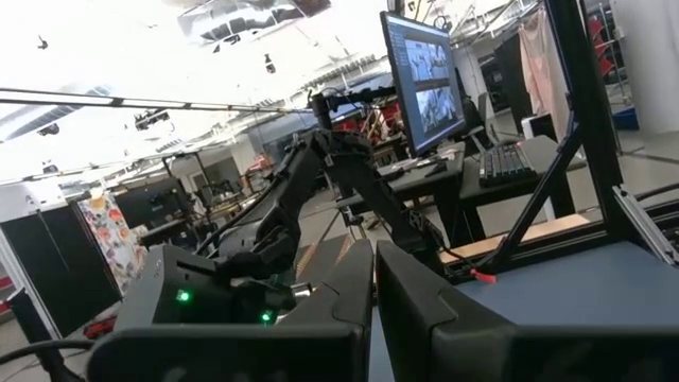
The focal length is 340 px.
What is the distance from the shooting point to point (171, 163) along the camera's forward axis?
4.81 meters

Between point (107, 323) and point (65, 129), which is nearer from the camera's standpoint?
point (107, 323)

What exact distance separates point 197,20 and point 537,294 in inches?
165.41

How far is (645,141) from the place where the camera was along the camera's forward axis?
3.55 metres

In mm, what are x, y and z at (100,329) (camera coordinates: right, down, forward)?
(-2442, 1363, 3425)

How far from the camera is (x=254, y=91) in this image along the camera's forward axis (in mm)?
4915

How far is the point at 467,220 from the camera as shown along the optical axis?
110.1 cm

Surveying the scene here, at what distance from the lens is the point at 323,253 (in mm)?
3608

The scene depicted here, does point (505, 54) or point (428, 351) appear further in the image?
point (505, 54)

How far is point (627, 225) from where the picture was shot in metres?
0.62

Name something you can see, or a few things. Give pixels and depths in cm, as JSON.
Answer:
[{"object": "lit monitor", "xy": [424, 74], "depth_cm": 115.5}]

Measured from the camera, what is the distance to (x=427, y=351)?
0.06 metres

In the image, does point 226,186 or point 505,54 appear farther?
point 226,186

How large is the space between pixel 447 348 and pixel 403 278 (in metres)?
0.03

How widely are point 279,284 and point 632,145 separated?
449.8cm

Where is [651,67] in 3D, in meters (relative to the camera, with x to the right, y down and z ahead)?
(3.058, -1.254, 3.364)

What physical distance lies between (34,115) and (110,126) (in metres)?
0.84

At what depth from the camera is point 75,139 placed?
15.037 feet
